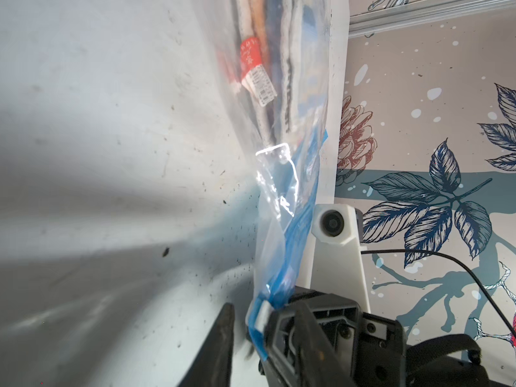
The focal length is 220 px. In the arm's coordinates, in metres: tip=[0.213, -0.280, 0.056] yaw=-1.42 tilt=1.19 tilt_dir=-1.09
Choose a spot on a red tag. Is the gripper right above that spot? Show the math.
Red tag: pixel (249, 47)
Spot straight below the gripper: (188, 288)
Offset right in the picture ≈ 0.040 m
Offset up in the picture ≈ 0.119 m
Picture right, in the arm's axes = (cos(yaw), sin(yaw)) = (cos(-1.42), sin(-1.42)) = (0.150, -0.989)
Picture up, in the arm's axes = (-sin(yaw), cos(yaw)) = (0.989, 0.150)
Move = offset right × picture right + offset up × picture up = 0.040 × (0.150, -0.989) + 0.119 × (0.989, 0.150) = (0.124, -0.022) m
New position = tip + move = (0.213, -0.280) + (0.124, -0.022) = (0.337, -0.302) m
Distance to move = √(0.124² + (-0.022)²) = 0.126 m
Lined up (within 0.02 m)? 0.126 ≥ 0.02, so no
